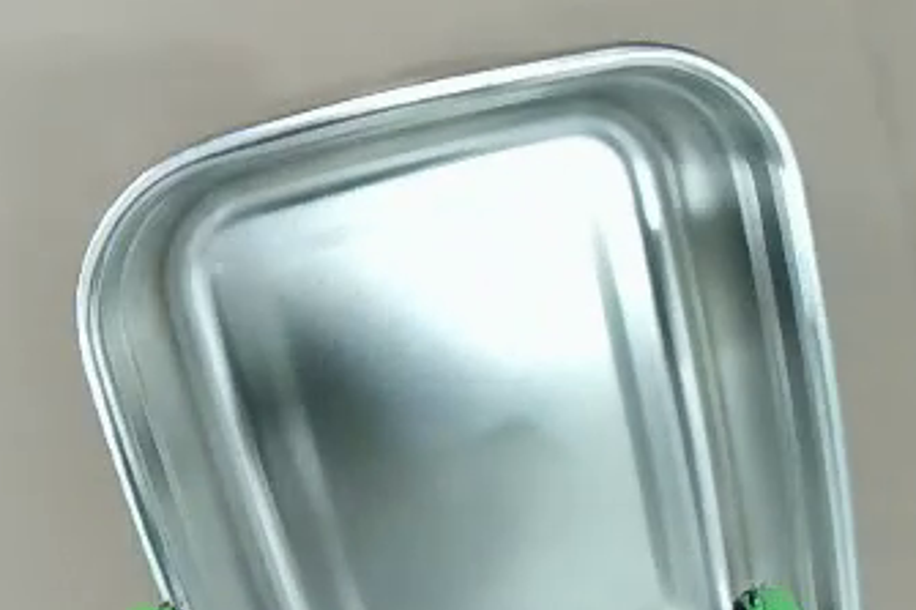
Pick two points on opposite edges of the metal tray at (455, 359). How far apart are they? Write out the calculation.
True size ≈ 17.1 cm
Edges: (158, 571), (840, 443)
Size in pixels = √((840 - 158)² + (571 - 443)²) = 694 px
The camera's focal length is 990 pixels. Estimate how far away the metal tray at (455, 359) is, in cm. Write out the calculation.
Distance = focal length · true size / size in pixels = 990 · 17.1 / 694 = 24.4 cm
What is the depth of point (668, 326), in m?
0.232
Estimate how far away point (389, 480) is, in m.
0.228
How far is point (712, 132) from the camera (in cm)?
22.3
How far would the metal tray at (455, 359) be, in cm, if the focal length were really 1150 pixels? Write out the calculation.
Distance = focal length · true size / size in pixels = 1150 · 17.1 / 694 = 28.3 cm
